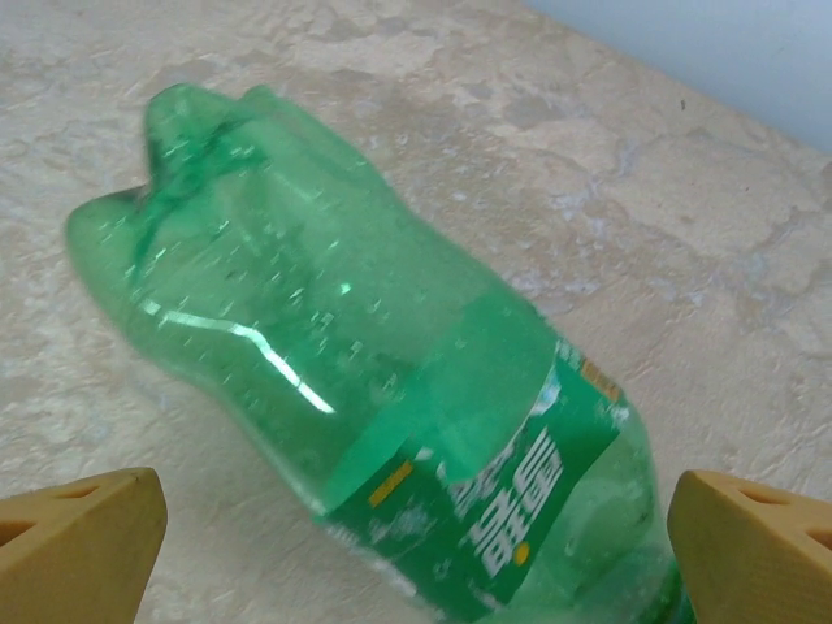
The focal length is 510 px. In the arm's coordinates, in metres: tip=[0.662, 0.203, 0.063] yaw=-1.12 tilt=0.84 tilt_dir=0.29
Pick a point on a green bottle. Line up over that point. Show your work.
Green bottle: pixel (446, 434)
Where the gripper would land: (416, 493)
Error right in the image: about 0.003 m
Error up in the image: about 0.009 m
Image right, in the arm's axes = (cos(yaw), sin(yaw)) = (cos(-1.12), sin(-1.12)) = (0.436, -0.900)
Image up, in the arm's axes = (-sin(yaw), cos(yaw)) = (0.900, 0.436)
Move = error right * image right + error up * image up = 0.003 * (0.436, -0.900) + 0.009 * (0.900, 0.436) = (0.009, 0.001) m
Goal = tip + move = (0.662, 0.203) + (0.009, 0.001) = (0.671, 0.204) m
Length of the move = sqrt(0.009^2 + 0.001^2) = 0.009 m
Lined up to begin with (within 0.02 m)? 0.009 < 0.02, so yes
